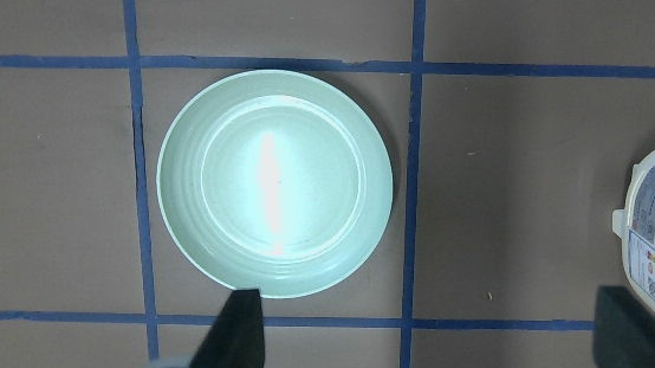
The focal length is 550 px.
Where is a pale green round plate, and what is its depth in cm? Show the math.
Location: (274, 181)
Edge pixels: (159, 152), (389, 214)
Span in pixels = sqrt((389 - 159)**2 + (214 - 152)**2) = 238 px
True span ~ 20.6 cm
Depth = focal length * true span / span in pixels = 550 * 20.6 / 238 = 47.6 cm
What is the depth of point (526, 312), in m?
0.505
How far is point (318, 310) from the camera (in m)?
0.503
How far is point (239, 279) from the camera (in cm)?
48.7
